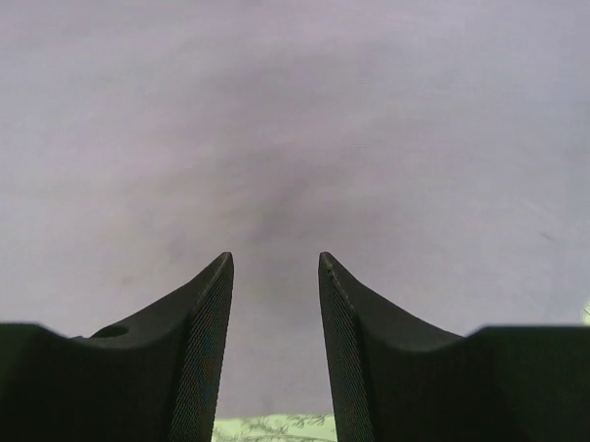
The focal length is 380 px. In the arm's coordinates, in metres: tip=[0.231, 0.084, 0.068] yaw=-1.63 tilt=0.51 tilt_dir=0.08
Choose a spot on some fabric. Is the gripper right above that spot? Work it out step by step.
Fabric: pixel (276, 427)
Going straight down, the gripper lands at: (284, 210)
Offset right in the picture ≈ -0.004 m
Offset up in the picture ≈ -0.163 m
Picture right, in the arm's axes = (cos(yaw), sin(yaw)) = (cos(-1.63), sin(-1.63)) = (-0.059, -0.998)
Picture up, in the arm's axes = (-sin(yaw), cos(yaw)) = (0.998, -0.059)
Move = offset right × picture right + offset up × picture up = -0.004 × (-0.059, -0.998) + (-0.163) × (0.998, -0.059) = (-0.162, 0.014) m
New position = tip + move = (0.231, 0.084) + (-0.162, 0.014) = (0.069, 0.098) m
Distance to move = √((-0.162)² + 0.014²) = 0.163 m
Lined up (within 0.02 m)? 0.163 ≥ 0.02, so no
